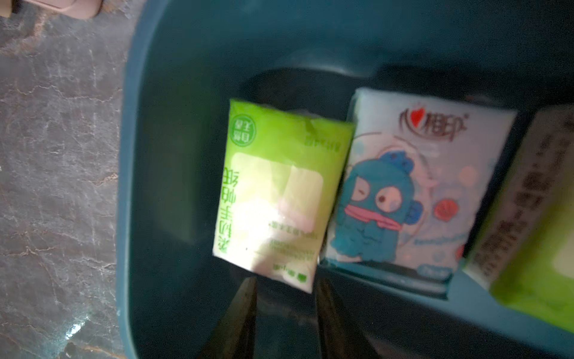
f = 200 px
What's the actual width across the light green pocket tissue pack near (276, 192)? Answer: 4.9 cm
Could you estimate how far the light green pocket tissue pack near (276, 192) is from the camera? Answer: 8.5 cm
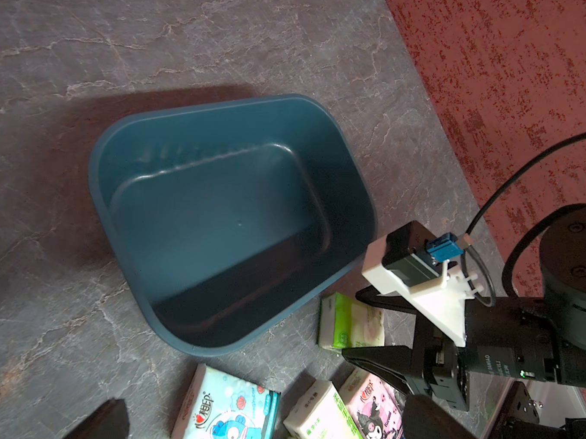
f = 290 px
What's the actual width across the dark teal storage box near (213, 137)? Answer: 16.4 cm
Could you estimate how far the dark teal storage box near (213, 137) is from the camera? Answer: 26.8 cm
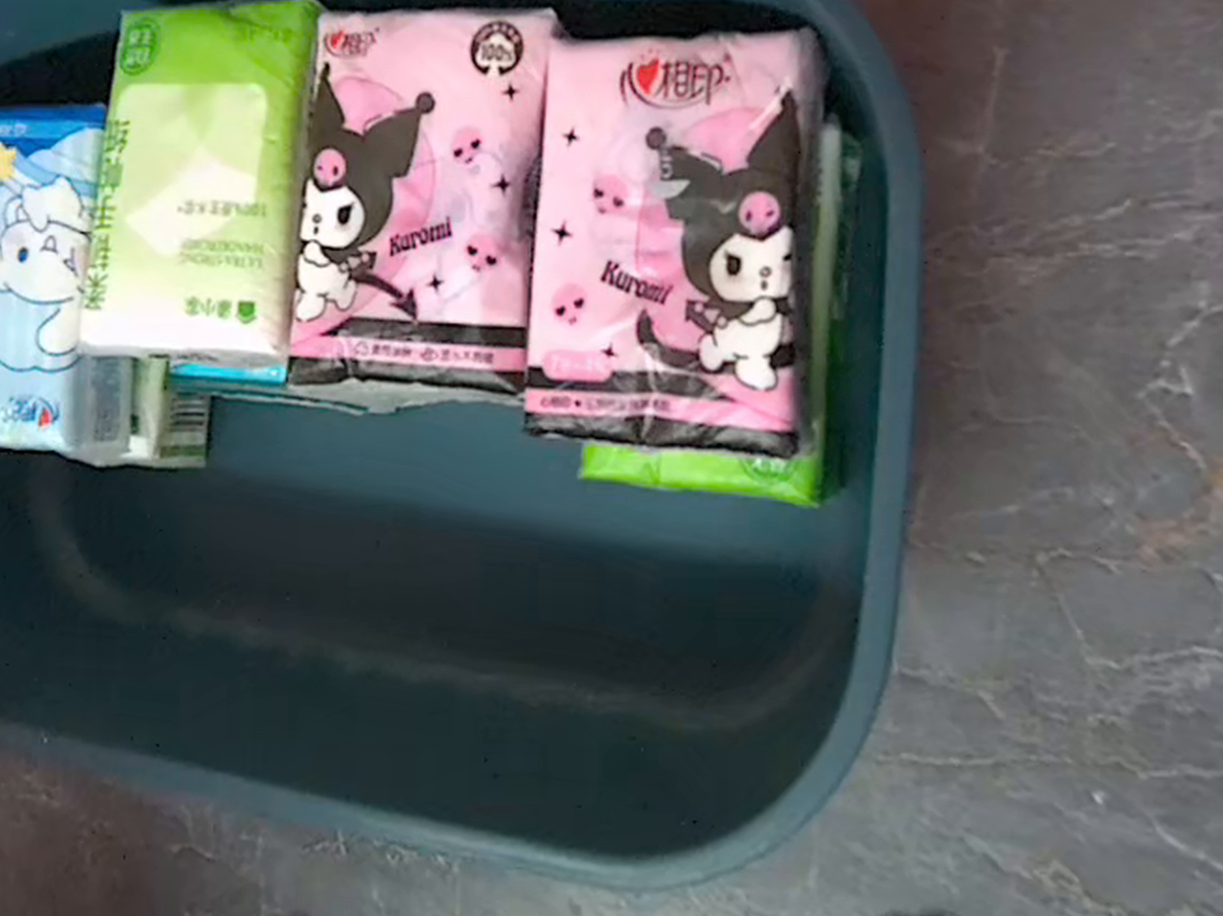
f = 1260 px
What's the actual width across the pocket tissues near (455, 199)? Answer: 4.9 cm
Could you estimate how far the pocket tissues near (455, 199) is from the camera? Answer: 25.0 cm
